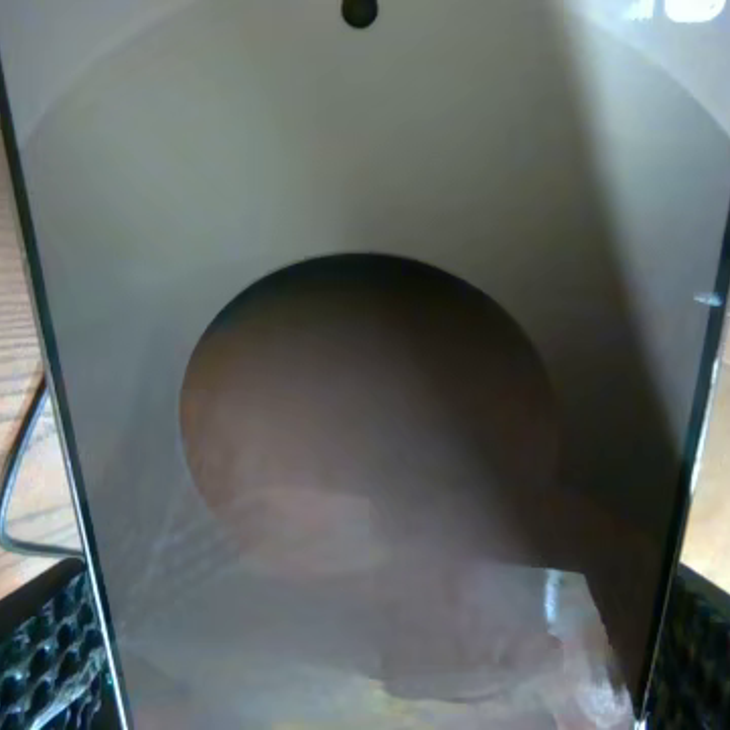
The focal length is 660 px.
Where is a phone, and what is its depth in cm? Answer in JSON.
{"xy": [384, 203], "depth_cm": 6.9}
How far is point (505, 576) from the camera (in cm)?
8.6
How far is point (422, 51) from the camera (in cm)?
6.3
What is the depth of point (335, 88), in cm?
6.5
